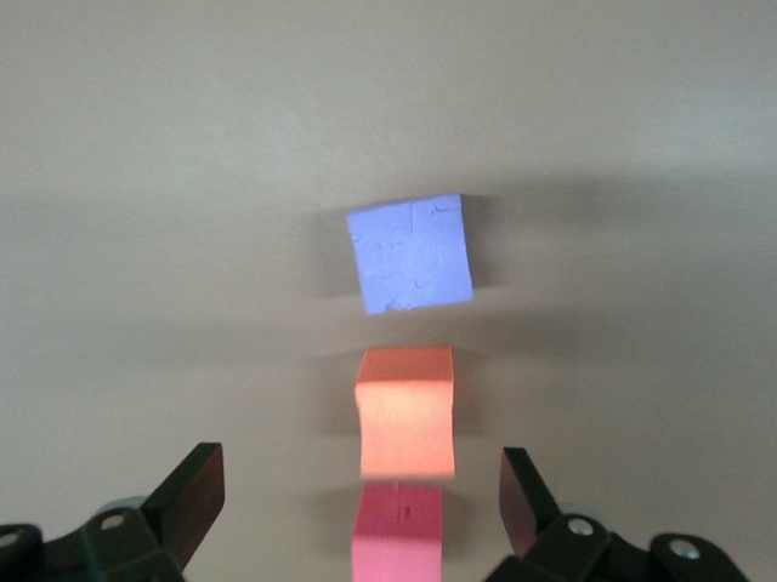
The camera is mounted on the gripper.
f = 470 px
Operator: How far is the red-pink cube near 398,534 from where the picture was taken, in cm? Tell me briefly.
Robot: About 31.7 cm.
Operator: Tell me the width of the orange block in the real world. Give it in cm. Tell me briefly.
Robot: Maybe 5.8 cm.
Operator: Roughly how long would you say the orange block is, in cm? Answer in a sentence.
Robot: My estimate is 8.6 cm.
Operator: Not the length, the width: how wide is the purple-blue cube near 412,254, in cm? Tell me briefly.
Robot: Approximately 6.1 cm.
